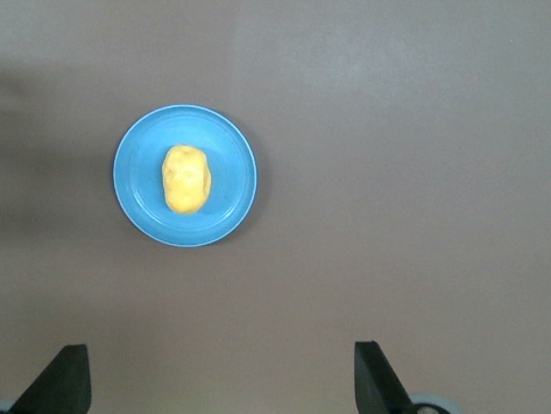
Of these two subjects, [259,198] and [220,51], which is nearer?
[220,51]

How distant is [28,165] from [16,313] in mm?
234

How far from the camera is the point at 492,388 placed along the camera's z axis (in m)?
0.721

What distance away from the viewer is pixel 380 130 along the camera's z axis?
0.626 meters

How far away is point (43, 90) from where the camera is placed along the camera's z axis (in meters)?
0.604

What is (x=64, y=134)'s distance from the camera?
2.032ft

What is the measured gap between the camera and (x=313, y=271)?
672 millimetres

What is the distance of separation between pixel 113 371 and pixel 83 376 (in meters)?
0.626

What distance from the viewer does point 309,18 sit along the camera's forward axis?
59.1cm

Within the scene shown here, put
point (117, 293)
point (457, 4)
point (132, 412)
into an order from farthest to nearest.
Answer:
point (132, 412), point (117, 293), point (457, 4)

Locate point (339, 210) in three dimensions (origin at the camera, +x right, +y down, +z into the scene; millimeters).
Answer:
(91, 4, 651)

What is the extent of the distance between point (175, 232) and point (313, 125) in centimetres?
24.7

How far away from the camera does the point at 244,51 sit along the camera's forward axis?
0.599 m

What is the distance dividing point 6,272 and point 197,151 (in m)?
0.357

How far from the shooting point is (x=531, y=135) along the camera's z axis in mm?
632

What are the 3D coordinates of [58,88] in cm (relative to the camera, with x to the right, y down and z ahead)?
(-30.2, -16.6, 60.4)

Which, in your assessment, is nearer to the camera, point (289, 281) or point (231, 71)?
point (231, 71)

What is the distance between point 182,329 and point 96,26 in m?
0.455

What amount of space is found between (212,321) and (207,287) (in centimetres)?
5.5

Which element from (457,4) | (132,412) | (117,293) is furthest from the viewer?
(132,412)

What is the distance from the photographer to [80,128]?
2.027 feet

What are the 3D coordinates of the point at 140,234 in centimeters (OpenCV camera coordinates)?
(-19.8, 4.1, 65.4)

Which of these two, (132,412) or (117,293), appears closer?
(117,293)
